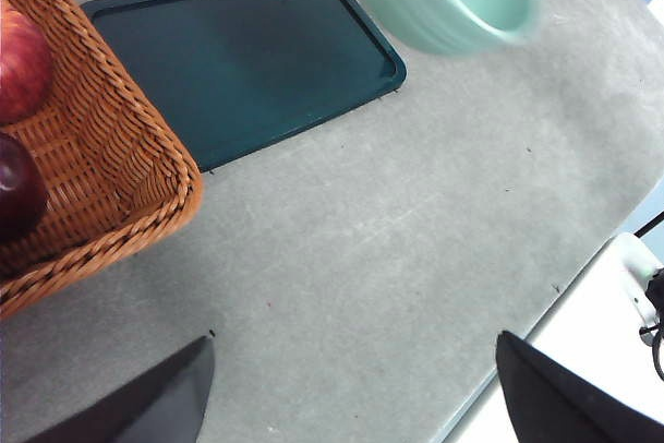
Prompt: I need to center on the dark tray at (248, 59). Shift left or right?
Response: Left

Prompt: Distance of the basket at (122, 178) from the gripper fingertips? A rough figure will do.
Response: Approx. 0.26m

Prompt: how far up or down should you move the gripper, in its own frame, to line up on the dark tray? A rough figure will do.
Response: Up by 0.06m

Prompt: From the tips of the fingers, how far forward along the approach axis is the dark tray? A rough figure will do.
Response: Approx. 0.35m

